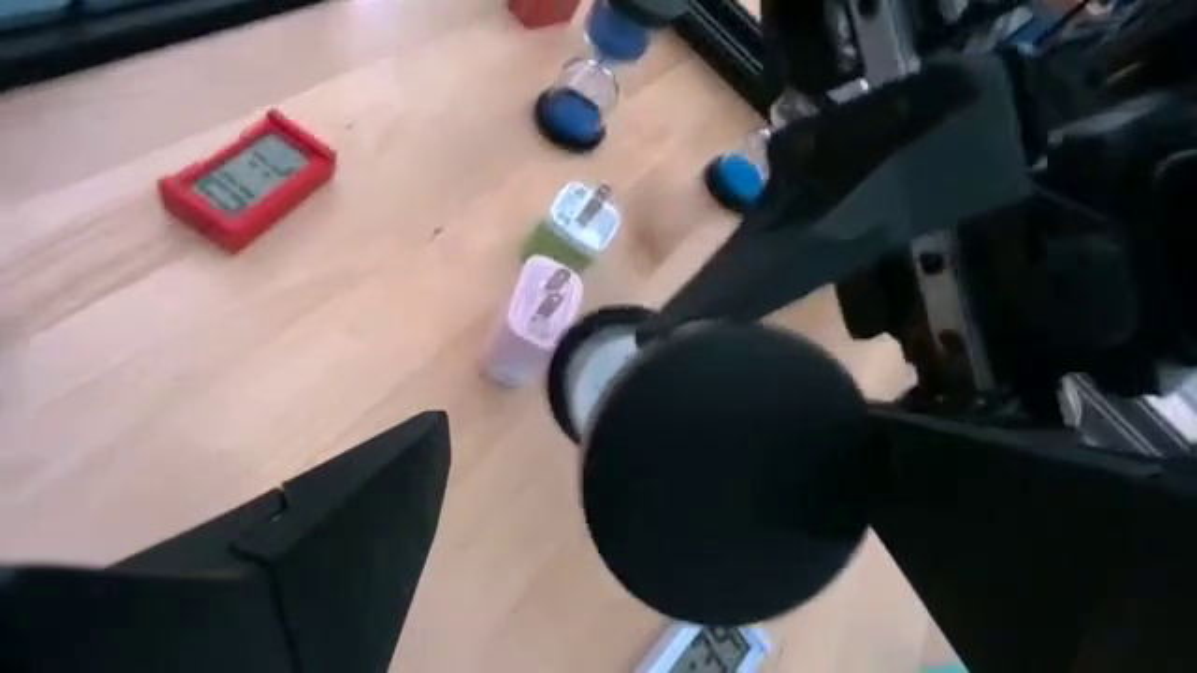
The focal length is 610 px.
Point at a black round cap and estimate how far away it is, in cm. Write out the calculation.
Location: (724, 485)
Edges: (724, 324), (724, 625)
Apparent size = 625 - 324 = 301 px
Real size ~ 4.4 cm
Distance from the camera = focal length * real size / apparent size = 610 * 4.4 / 301 = 8.9 cm
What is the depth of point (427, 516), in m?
0.096
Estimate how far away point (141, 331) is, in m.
0.219
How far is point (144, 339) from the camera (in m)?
0.219
